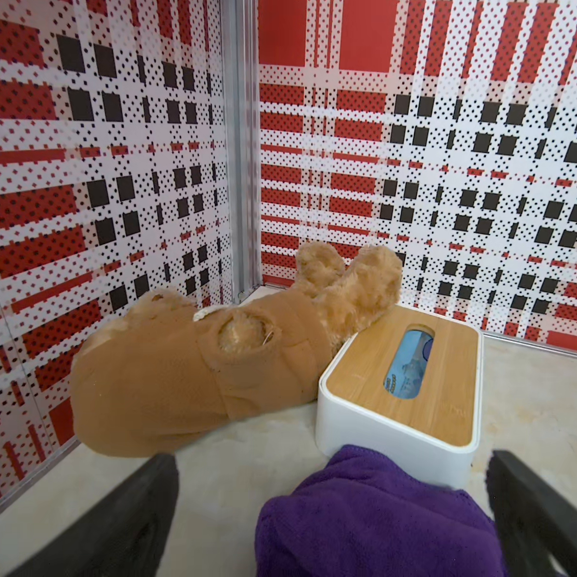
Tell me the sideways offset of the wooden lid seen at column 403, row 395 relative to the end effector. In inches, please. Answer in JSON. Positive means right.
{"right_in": 2.4}
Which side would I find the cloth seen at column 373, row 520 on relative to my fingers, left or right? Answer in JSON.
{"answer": "right"}
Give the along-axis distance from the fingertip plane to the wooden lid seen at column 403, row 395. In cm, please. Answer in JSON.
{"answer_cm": 13.5}
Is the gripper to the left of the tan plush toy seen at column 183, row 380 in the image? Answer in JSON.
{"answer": false}
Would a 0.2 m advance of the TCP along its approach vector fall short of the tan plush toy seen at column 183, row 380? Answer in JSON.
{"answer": false}
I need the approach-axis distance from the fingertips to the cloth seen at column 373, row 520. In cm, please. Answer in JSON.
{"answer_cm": 3.6}
